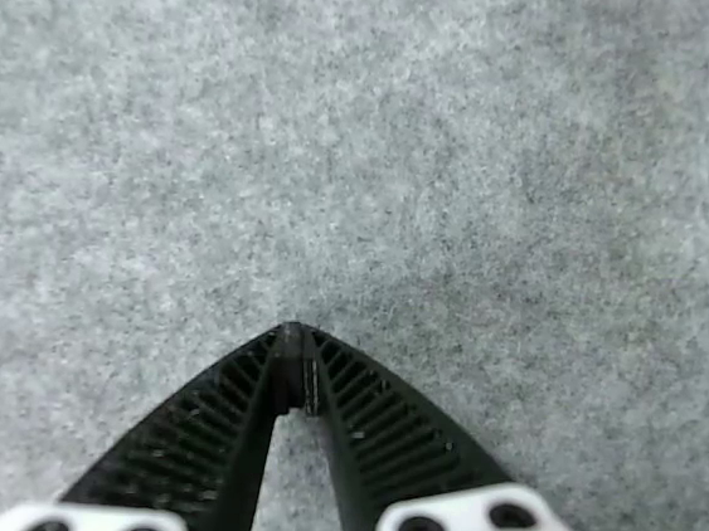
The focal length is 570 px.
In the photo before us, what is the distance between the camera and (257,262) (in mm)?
130

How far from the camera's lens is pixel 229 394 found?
0.10 meters

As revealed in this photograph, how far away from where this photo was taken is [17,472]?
128 millimetres

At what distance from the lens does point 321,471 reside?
0.423ft

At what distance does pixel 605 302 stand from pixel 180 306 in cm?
9.5

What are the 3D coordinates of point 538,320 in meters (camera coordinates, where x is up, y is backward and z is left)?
(-0.012, -0.130, -0.041)

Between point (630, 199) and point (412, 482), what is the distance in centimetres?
8.4

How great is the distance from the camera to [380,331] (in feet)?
0.43

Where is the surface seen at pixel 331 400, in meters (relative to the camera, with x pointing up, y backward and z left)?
(-0.024, -0.102, 0.004)

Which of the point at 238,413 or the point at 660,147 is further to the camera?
the point at 660,147

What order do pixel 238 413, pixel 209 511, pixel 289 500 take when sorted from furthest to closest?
1. pixel 289 500
2. pixel 238 413
3. pixel 209 511

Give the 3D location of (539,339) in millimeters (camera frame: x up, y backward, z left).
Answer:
(-16, -130, -41)

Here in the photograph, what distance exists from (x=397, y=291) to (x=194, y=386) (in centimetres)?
5.0

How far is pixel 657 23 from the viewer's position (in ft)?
0.43

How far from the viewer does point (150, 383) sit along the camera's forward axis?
129 mm

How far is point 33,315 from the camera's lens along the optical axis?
129 millimetres

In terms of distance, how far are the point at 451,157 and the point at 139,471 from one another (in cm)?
9.0

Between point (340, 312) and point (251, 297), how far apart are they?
0.068 feet

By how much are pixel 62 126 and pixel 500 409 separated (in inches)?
4.68

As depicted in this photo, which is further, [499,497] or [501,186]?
[501,186]

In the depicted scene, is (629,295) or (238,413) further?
(629,295)

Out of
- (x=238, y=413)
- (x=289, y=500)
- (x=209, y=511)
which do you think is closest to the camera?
(x=209, y=511)

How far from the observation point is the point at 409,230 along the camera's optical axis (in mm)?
130
